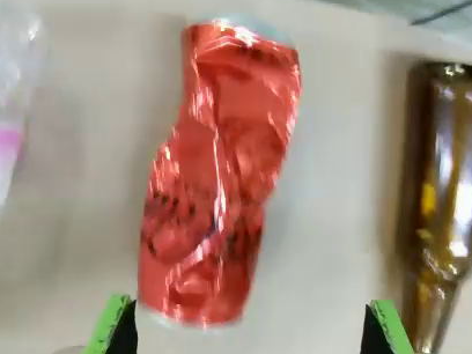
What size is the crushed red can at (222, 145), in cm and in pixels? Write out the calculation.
Actual span ≈ 12.0 cm
Opposite edges: (182, 321), (250, 28)
Apparent span = √((250 − 182)² + (321 − 28)²) = 301 px
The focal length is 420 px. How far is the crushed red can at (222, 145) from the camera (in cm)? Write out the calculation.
Distance = focal length × actual span / apparent span = 420 × 12.0 / 301 = 16.7 cm
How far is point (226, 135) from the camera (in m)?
0.158
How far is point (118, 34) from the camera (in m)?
0.189
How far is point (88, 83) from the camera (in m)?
0.190
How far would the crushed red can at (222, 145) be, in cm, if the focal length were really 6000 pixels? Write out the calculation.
Distance = focal length × actual span / apparent span = 6000 × 12.0 / 301 = 239.2 cm
